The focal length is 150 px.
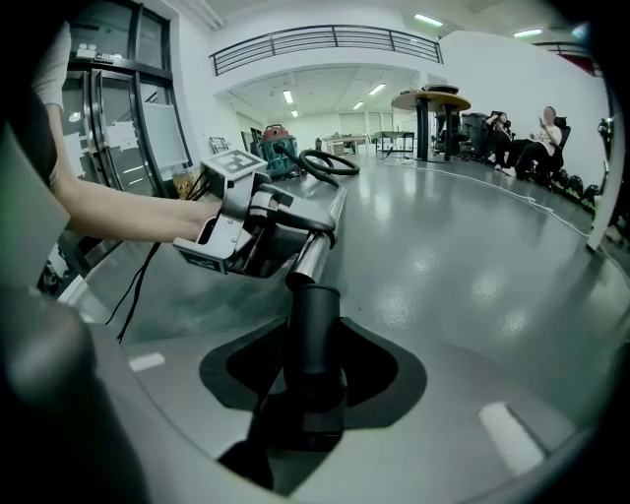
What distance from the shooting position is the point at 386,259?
0.263m

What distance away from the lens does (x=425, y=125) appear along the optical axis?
1119 millimetres

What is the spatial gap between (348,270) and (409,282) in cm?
10.3

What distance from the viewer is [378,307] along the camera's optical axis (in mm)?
192

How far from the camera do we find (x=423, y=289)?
196 mm

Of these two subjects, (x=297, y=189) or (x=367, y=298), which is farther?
(x=297, y=189)

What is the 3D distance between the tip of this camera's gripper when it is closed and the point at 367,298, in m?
0.132

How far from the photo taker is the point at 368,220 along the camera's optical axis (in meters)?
0.395

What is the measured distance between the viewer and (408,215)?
0.385 meters

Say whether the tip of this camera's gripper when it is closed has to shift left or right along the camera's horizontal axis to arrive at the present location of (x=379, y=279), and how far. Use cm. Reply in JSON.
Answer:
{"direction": "right", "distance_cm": 11.2}

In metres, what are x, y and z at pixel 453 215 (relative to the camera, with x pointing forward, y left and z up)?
(0.349, -0.414, 0.097)

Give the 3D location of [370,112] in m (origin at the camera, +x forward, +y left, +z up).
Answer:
(5.894, -2.847, 6.984)

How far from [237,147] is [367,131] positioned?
6631 mm

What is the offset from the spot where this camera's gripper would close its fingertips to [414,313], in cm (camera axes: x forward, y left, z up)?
(6.4, -14.2, -3.7)

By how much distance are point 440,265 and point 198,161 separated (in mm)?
3403

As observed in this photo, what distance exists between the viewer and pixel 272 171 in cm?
105.6

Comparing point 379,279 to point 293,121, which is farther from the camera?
point 293,121

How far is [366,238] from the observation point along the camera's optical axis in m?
0.327

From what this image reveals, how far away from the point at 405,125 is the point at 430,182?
23.764 ft

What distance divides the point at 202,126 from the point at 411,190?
3834 millimetres

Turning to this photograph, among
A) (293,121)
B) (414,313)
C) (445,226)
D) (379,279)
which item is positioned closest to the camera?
(414,313)

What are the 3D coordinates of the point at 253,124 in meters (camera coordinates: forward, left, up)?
(5.154, 2.720, 5.385)

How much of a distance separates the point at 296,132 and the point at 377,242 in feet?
28.402

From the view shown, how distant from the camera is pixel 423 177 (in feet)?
2.322

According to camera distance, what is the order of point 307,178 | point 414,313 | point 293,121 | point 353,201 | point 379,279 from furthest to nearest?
1. point 293,121
2. point 307,178
3. point 353,201
4. point 379,279
5. point 414,313

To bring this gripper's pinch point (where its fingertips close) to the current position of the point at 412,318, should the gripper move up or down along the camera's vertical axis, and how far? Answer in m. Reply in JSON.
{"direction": "down", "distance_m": 0.041}

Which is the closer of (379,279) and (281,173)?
(379,279)
